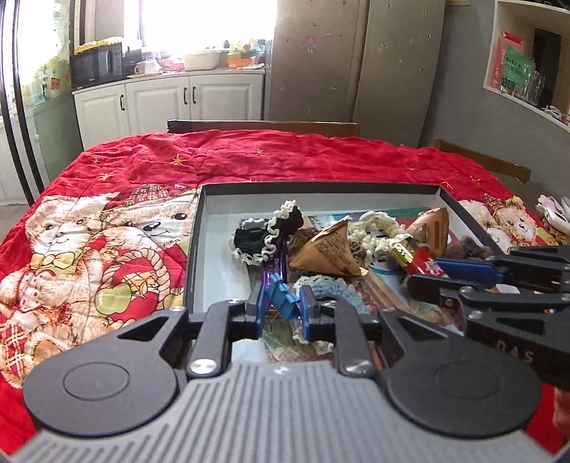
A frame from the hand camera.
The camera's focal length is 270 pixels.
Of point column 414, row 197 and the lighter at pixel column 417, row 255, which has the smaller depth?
lighter at pixel column 417, row 255

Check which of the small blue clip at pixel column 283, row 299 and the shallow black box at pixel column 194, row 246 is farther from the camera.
shallow black box

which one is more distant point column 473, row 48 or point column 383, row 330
point column 473, row 48

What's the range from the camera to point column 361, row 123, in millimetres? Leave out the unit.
1299

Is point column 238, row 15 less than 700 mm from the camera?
no

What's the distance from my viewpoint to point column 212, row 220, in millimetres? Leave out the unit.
282

